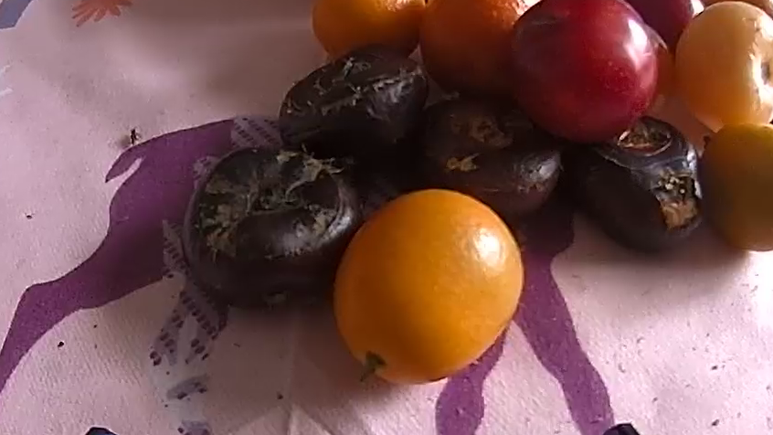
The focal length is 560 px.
**Question:** If you cut out the dark brown fruit near column 273, row 219 and the round orange fruit near column 430, row 277 and pasted them in a row keeping their left-to-right order, which would be leftmost, the dark brown fruit near column 273, row 219 or the round orange fruit near column 430, row 277?
**Answer:** the dark brown fruit

**Question:** Suppose the round orange fruit near column 430, row 277 stays put and the dark brown fruit near column 273, row 219 is blown away from it. Would the dark brown fruit near column 273, row 219 drift to the right in the photo?
**Answer:** no

